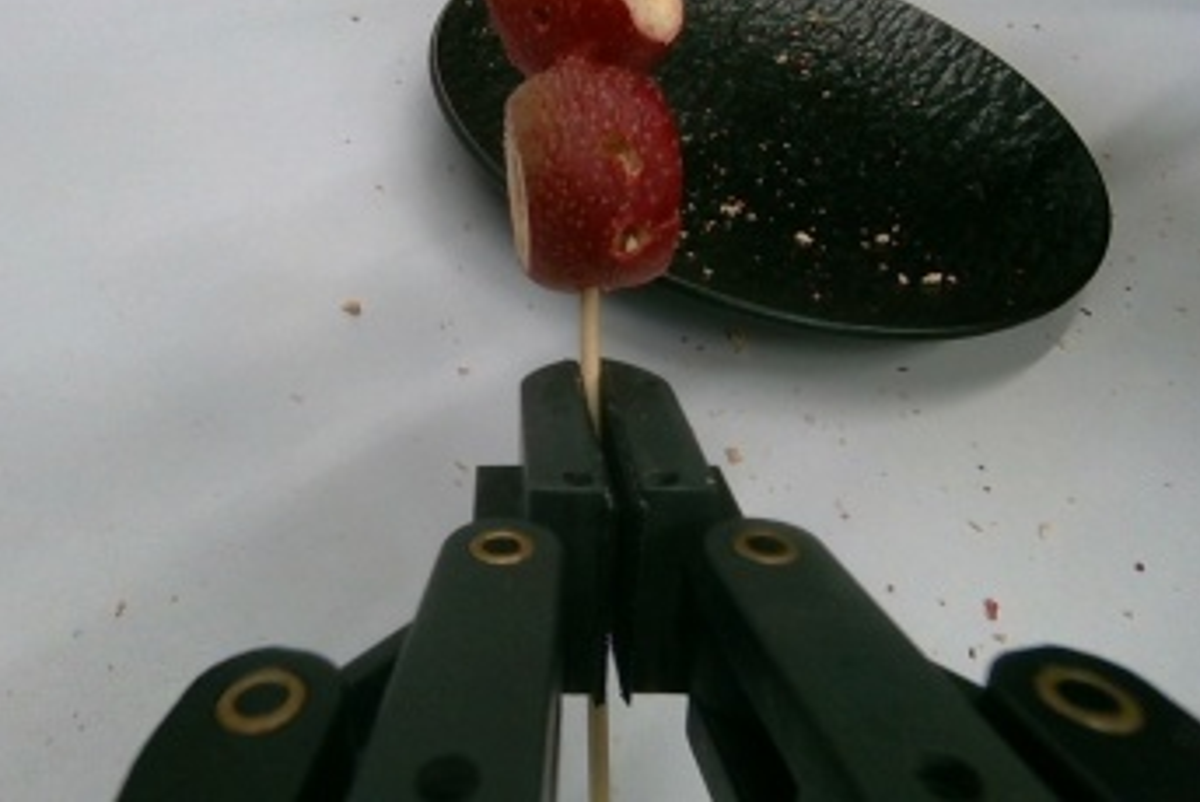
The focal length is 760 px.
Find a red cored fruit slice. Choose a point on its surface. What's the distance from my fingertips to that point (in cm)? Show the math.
Where the fingertips would meet: at (580, 425), depth ≈ 11.2 cm
Red cored fruit slice: at (589, 124), depth ≈ 8.2 cm
Forward = object depth - fingertip depth = 8.2 - 11.2 = -3.0 cm
Right of the fingertips ≈ -0.2 cm
Down from the fingertips ≈ -3.4 cm
Distance = √(forward² + right² + down²) = √((-3.0)² + (-0.2)² + (-3.4)²) = 4.5 cm
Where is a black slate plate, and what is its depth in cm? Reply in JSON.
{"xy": [900, 197], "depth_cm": 22.9}
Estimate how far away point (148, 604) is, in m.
0.13
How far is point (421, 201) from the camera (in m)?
0.21
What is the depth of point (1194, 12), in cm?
38.8
